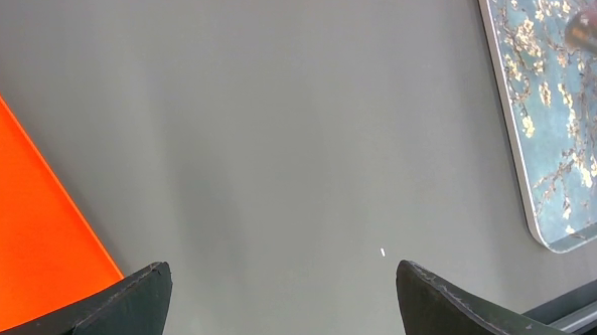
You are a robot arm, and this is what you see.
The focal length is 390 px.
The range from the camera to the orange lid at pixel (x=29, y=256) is 26 centimeters.
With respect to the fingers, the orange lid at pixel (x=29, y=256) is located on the left.
